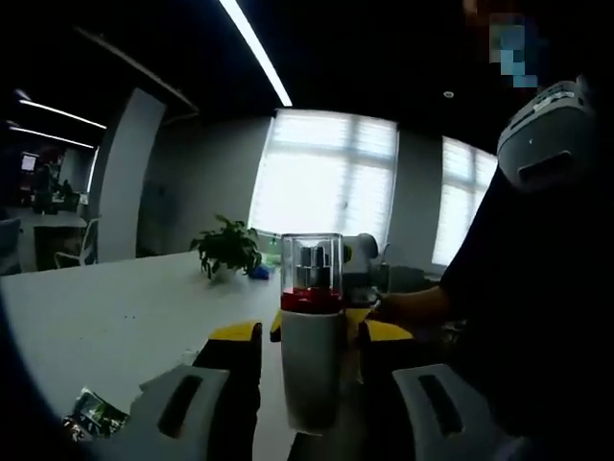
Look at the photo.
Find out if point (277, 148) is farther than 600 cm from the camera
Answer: No
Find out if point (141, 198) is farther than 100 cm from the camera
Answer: Yes
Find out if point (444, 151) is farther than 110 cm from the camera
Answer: Yes
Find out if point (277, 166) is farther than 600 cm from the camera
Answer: No
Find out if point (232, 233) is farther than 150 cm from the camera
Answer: No
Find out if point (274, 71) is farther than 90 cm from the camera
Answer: Yes
